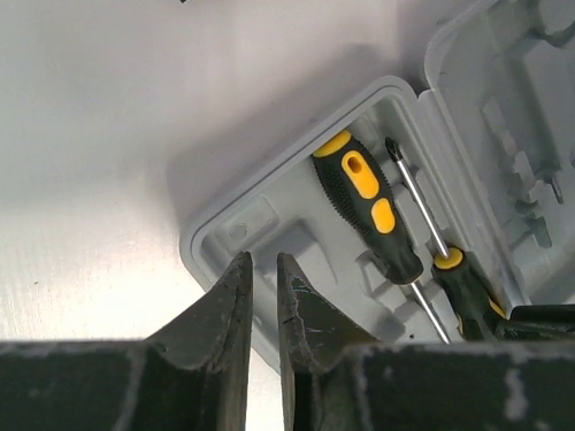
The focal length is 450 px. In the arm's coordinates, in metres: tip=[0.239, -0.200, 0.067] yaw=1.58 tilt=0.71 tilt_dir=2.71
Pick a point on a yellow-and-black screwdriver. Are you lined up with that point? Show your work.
Yellow-and-black screwdriver: pixel (354, 184)
Spot straight below the gripper: (222, 223)
Offset right in the image ~ 0.050 m
Offset up in the image ~ 0.019 m
Image right, in the arm's axes = (cos(yaw), sin(yaw)) = (cos(1.58), sin(1.58)) = (-0.009, 1.000)
Image up, in the arm's axes = (-sin(yaw), cos(yaw)) = (-1.000, -0.009)
Move = offset right * image right + offset up * image up = 0.050 * (-0.009, 1.000) + 0.019 * (-1.000, -0.009) = (-0.019, 0.050) m
Goal = tip + move = (0.239, -0.200) + (-0.019, 0.050) = (0.220, -0.150) m
Length of the move = sqrt((-0.019)**2 + 0.050**2) = 0.053 m
Lined up (within 0.02 m)? 0.053 >= 0.02, so no
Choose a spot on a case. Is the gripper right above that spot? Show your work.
Case: pixel (515, 139)
Spot straight below the gripper: (222, 223)
Offset right in the image ~ 0.157 m
Offset up in the image ~ 0.032 m
Image right, in the arm's axes = (cos(yaw), sin(yaw)) = (cos(1.58), sin(1.58)) = (-0.009, 1.000)
Image up, in the arm's axes = (-sin(yaw), cos(yaw)) = (-1.000, -0.009)
Move = offset right * image right + offset up * image up = 0.157 * (-0.009, 1.000) + 0.032 * (-1.000, -0.009) = (-0.033, 0.157) m
Goal = tip + move = (0.239, -0.200) + (-0.033, 0.157) = (0.206, -0.043) m
Length of the move = sqrt((-0.033)**2 + 0.157**2) = 0.160 m
Lined up (within 0.02 m)? 0.160 >= 0.02, so no
